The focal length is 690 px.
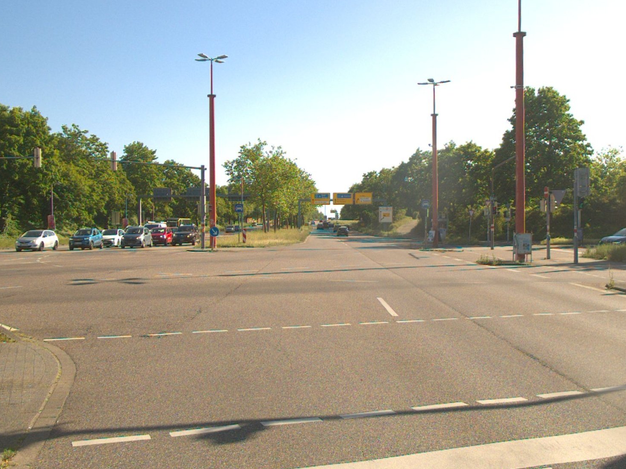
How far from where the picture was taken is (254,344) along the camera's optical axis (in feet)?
30.7

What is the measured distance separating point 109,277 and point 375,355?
1433cm

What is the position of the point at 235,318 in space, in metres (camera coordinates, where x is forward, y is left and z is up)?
(11.82, 1.32, -1.38)

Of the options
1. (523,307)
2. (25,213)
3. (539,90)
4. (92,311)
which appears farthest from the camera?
(25,213)

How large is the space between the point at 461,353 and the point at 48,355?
518cm

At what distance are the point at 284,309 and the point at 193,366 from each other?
530cm

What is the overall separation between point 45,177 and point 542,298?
60.9m

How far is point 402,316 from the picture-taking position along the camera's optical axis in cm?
1236

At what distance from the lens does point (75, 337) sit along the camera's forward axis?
10016 mm

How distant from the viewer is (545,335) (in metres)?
10.3

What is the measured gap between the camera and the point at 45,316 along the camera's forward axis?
12094mm

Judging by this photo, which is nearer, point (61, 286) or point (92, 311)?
point (92, 311)

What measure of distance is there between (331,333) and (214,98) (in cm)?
3971

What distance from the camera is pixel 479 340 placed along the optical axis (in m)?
9.94

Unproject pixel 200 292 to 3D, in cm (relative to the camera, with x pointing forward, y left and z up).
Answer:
(1634, 265, -130)

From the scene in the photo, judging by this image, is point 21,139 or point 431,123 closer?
point 431,123

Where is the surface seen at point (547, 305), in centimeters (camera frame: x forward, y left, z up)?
(1427, -484, -139)

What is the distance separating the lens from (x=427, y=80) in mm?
53824

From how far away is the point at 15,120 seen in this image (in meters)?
63.3

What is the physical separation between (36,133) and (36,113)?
202 centimetres

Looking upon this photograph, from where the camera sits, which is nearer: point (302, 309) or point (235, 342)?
point (235, 342)

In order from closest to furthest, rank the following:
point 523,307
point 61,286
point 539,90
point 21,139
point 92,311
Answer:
point 92,311 < point 523,307 < point 61,286 < point 21,139 < point 539,90

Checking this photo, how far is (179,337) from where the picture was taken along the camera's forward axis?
32.7 ft
